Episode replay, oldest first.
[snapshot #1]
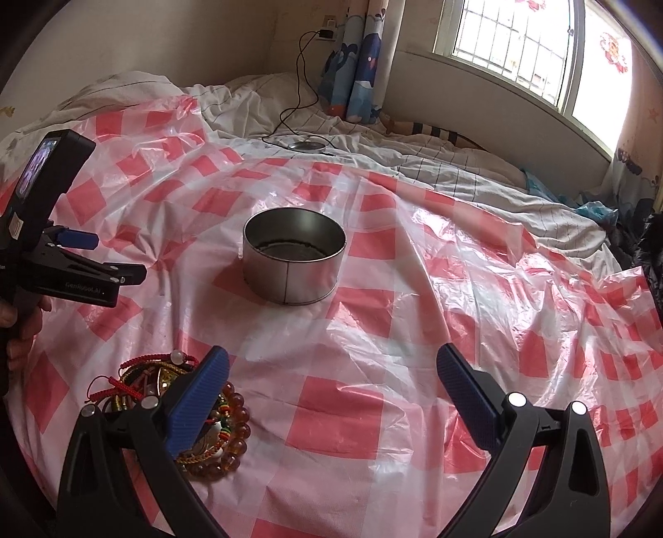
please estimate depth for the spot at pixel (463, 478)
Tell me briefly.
Maybe 4.4 inches.
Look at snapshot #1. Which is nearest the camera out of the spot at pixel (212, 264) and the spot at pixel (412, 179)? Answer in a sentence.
The spot at pixel (212, 264) sits closer.
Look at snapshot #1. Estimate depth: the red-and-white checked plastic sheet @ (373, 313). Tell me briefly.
9.0 inches, roughly.
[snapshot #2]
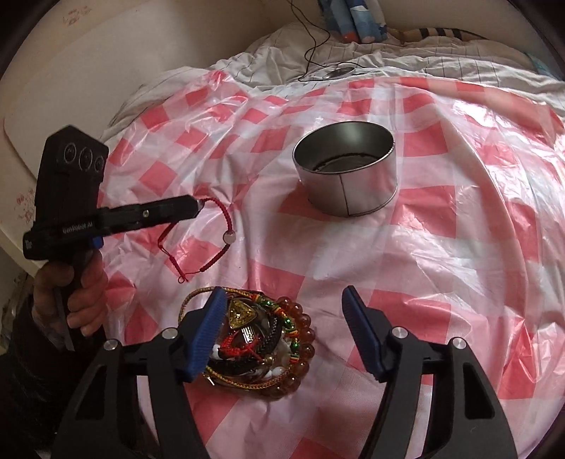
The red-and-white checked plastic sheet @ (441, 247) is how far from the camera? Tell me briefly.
Somewhere near 5.0 inches.
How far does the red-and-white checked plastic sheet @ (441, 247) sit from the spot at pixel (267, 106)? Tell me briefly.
approx 18.4 inches
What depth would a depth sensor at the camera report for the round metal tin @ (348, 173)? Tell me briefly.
6.1 inches, roughly.
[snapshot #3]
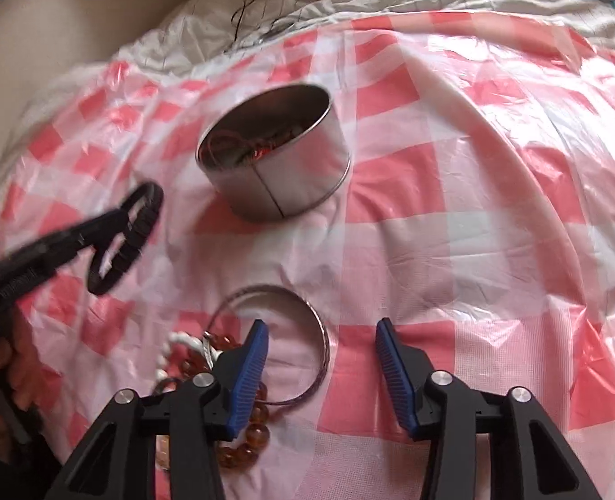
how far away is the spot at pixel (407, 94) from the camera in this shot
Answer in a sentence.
Its depth is about 7.4 inches.
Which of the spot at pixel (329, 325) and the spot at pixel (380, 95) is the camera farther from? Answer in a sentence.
The farther one is the spot at pixel (380, 95).
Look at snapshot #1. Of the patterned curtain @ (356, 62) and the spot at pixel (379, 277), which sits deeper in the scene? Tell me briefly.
the patterned curtain @ (356, 62)
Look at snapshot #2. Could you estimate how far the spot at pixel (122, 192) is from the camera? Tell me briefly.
Maybe 12.0 inches.
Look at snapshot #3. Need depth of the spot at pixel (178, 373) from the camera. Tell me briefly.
About 5.6 inches from the camera.
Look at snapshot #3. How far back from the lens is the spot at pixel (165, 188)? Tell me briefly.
Looks like 10.1 inches.
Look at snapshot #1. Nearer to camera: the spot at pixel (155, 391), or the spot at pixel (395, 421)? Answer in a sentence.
The closer one is the spot at pixel (155, 391).
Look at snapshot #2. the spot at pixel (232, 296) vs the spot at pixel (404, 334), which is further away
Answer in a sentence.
The spot at pixel (232, 296) is deeper.
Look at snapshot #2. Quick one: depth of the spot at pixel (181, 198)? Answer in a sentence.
The camera is 5.9 inches from the spot at pixel (181, 198).
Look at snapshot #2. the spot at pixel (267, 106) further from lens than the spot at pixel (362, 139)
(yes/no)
Yes
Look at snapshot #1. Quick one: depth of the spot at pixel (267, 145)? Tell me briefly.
Roughly 23.9 inches.
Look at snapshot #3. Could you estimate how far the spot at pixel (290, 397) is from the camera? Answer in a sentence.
Its depth is about 4.5 inches.
